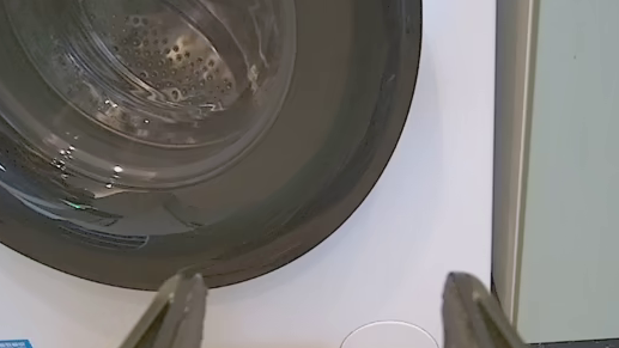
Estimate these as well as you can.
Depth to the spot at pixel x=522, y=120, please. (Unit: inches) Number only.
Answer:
20.7
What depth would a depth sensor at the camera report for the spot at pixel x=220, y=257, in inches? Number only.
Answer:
22.1
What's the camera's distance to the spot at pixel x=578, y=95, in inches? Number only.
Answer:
20.2
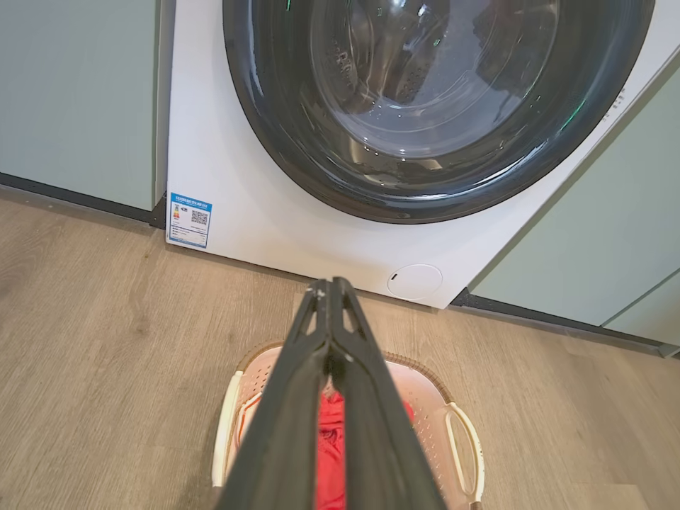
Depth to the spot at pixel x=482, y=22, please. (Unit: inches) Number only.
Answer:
16.1
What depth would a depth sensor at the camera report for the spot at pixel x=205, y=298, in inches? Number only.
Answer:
24.7
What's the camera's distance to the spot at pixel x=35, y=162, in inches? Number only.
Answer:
21.2
